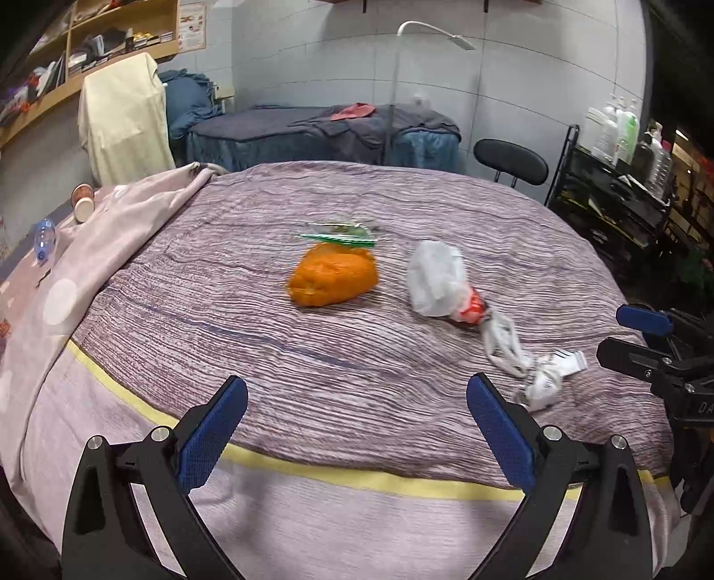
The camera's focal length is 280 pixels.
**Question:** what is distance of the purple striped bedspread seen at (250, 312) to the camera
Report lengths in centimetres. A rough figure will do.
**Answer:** 21

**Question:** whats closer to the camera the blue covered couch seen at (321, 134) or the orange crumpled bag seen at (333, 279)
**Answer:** orange crumpled bag

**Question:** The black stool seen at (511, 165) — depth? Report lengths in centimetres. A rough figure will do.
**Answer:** 82

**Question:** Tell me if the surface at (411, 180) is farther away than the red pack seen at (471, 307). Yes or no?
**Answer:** yes

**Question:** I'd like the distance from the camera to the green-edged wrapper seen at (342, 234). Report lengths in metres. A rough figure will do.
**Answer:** 0.23

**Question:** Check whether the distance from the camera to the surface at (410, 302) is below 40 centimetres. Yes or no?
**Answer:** yes

